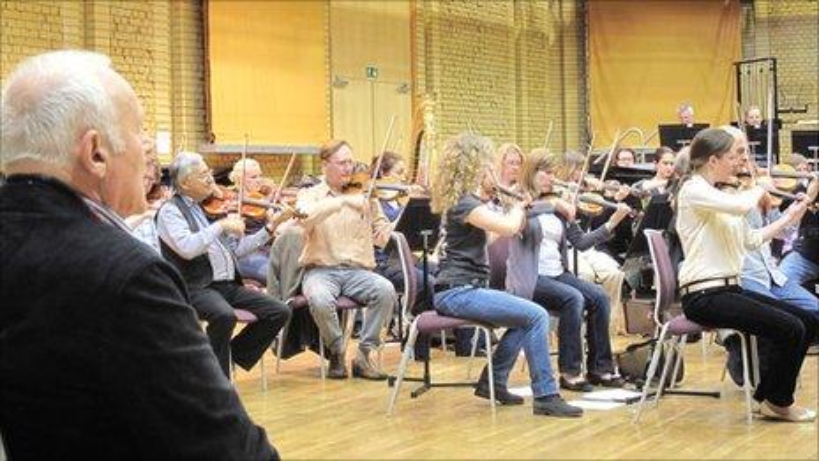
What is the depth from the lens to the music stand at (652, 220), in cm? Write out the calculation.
Opposite edges: (664, 193), (639, 256)
Real size across the line of sight ≈ 40.9 cm
Size in pixels = √((664 − 639)² + (256 − 193)²) = 68 px
Focal length ≈ 1130 px
Depth = focal length × real size ÷ size in pixels = 1130 × 40.9 ÷ 68 = 679.7 cm
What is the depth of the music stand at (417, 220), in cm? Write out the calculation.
Opposite edges: (417, 197), (417, 250)
Real size across the line of sight ≈ 32.5 cm
Size in pixels = 250 − 197 = 53 px
Depth = focal length × real size ÷ size in pixels = 1130 × 32.5 ÷ 53 = 692.9 cm
